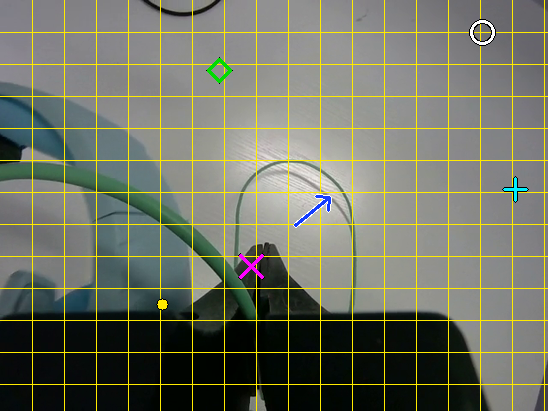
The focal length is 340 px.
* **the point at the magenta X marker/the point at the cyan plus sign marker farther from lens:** The point at the cyan plus sign marker
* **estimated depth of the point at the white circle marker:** 20 in
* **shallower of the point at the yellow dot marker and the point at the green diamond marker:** The point at the yellow dot marker
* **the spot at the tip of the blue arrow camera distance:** 17 in
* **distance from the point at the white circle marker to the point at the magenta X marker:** 22 in
